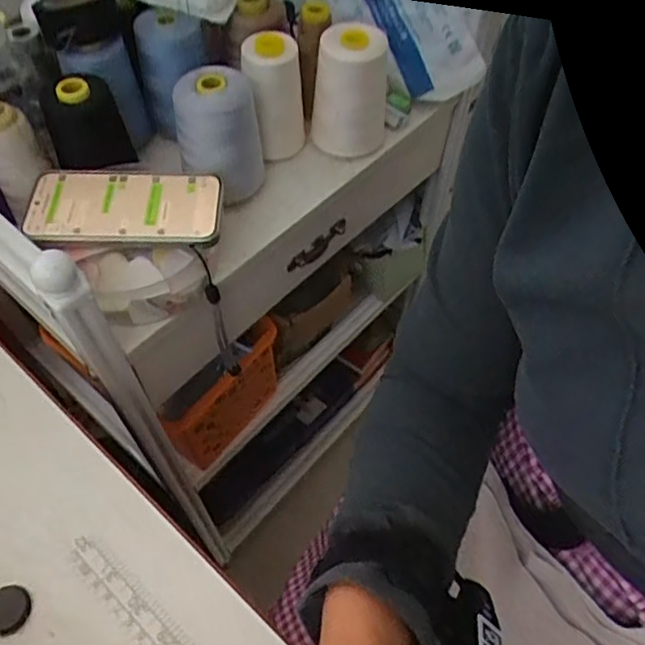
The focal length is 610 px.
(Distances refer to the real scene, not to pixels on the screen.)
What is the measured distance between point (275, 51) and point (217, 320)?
0.24m

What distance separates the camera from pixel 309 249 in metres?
0.63

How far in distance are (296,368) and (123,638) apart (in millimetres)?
485

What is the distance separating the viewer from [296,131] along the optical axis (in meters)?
0.59

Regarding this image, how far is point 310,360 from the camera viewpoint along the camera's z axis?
81.8cm

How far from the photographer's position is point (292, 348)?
0.81 metres

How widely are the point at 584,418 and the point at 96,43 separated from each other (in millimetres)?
497

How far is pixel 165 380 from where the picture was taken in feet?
1.81

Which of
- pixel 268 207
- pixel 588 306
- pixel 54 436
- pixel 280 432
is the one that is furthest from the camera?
pixel 280 432

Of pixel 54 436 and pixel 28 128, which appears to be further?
pixel 28 128

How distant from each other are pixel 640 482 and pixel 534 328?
0.08 metres

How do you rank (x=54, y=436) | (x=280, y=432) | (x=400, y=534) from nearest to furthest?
(x=400, y=534) → (x=54, y=436) → (x=280, y=432)

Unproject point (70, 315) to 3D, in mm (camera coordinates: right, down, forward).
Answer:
(-167, -5, 403)

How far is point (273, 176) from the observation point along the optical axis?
0.59m

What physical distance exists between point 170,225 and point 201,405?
0.23 meters

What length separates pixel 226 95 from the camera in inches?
19.71

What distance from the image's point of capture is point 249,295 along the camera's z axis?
0.58 meters

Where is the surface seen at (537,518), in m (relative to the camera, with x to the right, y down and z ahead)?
(0.156, 0.142, 0.442)

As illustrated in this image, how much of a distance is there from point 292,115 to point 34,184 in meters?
0.24

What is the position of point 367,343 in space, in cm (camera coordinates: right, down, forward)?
(8.1, 3.8, 109.2)

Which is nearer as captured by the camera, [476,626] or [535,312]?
[535,312]

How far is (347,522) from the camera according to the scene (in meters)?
0.32

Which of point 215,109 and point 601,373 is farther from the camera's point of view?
point 215,109
